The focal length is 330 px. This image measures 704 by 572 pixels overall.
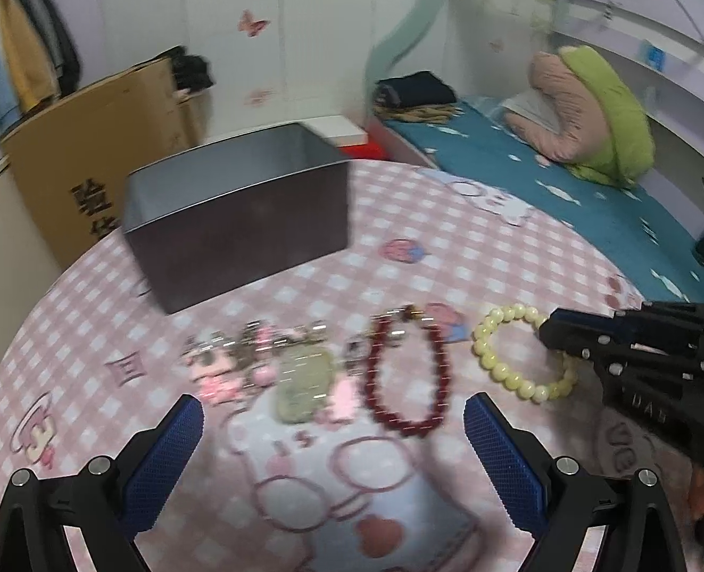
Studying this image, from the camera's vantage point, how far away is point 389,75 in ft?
4.351

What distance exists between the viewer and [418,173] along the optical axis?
32.3 centimetres

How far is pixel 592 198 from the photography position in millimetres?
953

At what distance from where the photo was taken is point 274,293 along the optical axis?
8.07 inches

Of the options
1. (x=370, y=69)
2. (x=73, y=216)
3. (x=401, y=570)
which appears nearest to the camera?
(x=401, y=570)

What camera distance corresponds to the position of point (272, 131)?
0.238 meters

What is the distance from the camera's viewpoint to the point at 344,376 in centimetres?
15.8

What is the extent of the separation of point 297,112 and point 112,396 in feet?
4.922

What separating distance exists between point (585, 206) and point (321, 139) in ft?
3.556

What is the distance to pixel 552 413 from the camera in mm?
149

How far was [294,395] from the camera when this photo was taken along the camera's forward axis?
5.90 inches

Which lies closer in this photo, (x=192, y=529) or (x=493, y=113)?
(x=192, y=529)

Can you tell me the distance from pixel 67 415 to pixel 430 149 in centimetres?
118.8

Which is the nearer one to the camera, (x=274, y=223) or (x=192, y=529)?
(x=192, y=529)

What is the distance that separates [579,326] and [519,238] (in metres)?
0.120

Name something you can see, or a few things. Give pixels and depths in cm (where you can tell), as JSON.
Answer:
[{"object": "grey box", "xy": [240, 226], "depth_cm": 17.9}, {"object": "pink checked bench", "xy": [442, 279], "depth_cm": 21.7}, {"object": "red bracelet", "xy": [407, 371]}]

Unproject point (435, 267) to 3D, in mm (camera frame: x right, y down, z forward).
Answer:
(58, -13, 225)

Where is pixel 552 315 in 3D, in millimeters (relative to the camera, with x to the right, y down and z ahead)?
(125, 17, 177)
